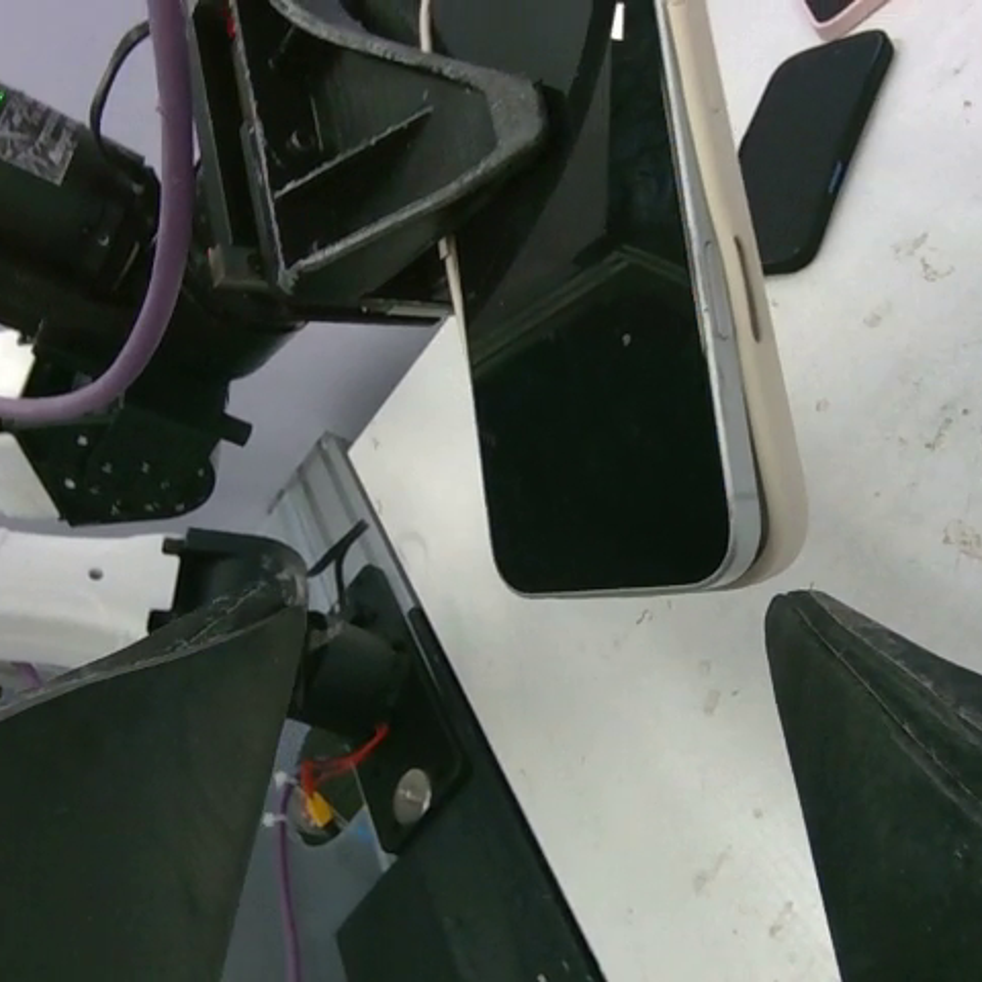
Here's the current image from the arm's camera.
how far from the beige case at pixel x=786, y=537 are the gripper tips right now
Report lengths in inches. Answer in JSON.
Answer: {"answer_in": 1.8}
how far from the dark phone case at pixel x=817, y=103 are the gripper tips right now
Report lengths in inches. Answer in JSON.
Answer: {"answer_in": 17.3}
